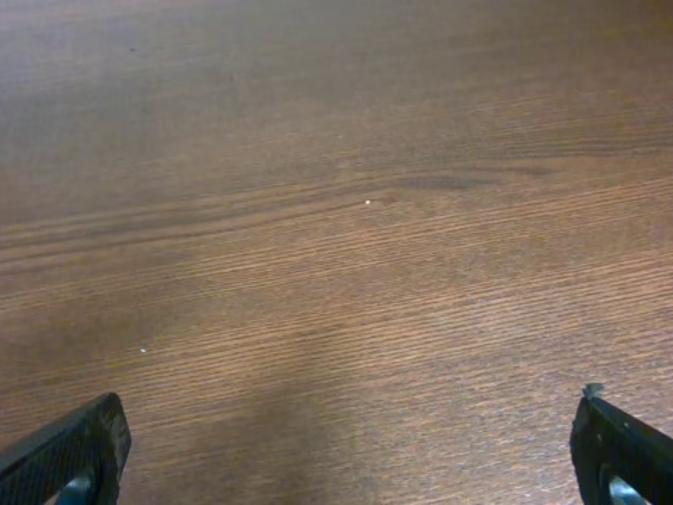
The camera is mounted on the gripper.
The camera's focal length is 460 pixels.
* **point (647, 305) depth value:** 8.6 inches.
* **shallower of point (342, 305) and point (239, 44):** Point (342, 305).
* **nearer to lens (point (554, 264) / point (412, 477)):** Point (412, 477).
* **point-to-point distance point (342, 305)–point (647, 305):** 5.9 inches.
